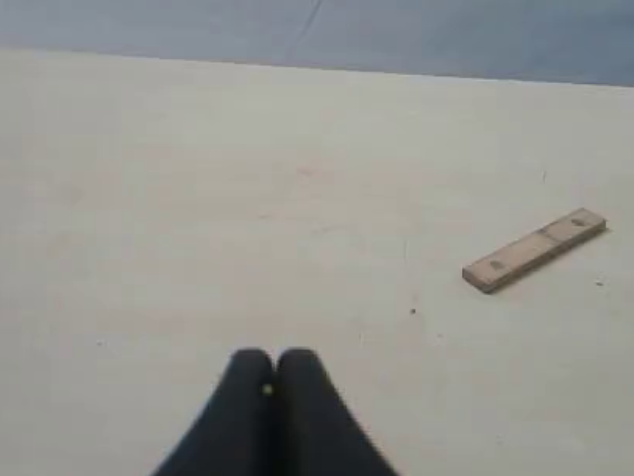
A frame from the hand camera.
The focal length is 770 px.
Comparing the spot at pixel (299, 142) and the spot at pixel (534, 323), the more distant object is the spot at pixel (299, 142).
From the look of it, the spot at pixel (245, 375) is 11 centimeters from the camera.
From where the picture was taken, the table at pixel (8, 252) is about 41 centimeters away.
Of the two, the spot at pixel (169, 16) and the spot at pixel (138, 225), the one nearest the camera is the spot at pixel (138, 225).
From the look of it, the spot at pixel (600, 64) is 71 centimeters from the camera.
The spot at pixel (50, 437) appears at a camera distance of 31 centimeters.
